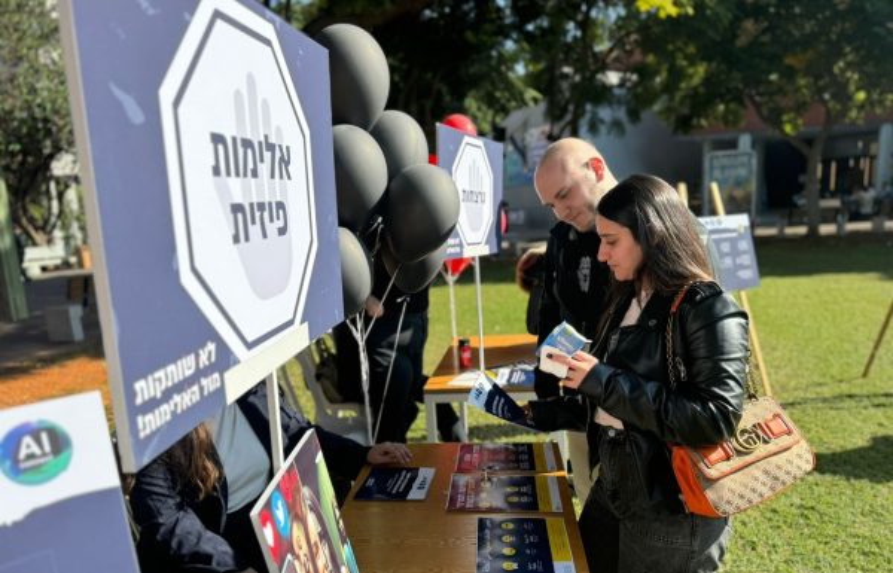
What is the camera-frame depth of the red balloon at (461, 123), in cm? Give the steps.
Edge pixels: (442, 119), (477, 133)
Actual size across the view: about 28.0 cm
Size in the image = sqrt((477 - 442)^2 + (133 - 119)^2) = 38 px
Focal length: about 640 px
Distance = focal length * actual size / size in the image = 640 * 28.0 / 38 = 471.6 cm
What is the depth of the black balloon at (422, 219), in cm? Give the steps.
Edge pixels: (419, 164), (419, 260)
Actual size across the view: about 37.6 cm
Size in the image = 260 - 164 = 96 px
Distance = focal length * actual size / size in the image = 640 * 37.6 / 96 = 250.7 cm
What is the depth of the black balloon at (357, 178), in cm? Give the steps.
Edge pixels: (351, 124), (358, 232)
Actual size across the view: about 38.3 cm
Size in the image = sqrt((358 - 351)^2 + (232 - 124)^2) = 108 px
Distance = focal length * actual size / size in the image = 640 * 38.3 / 108 = 227.0 cm
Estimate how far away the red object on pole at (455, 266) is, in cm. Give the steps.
Edge pixels: (443, 264), (470, 264)
Actual size across the view: about 18.6 cm
Size in the image = 470 - 443 = 27 px
Distance = focal length * actual size / size in the image = 640 * 18.6 / 27 = 440.9 cm
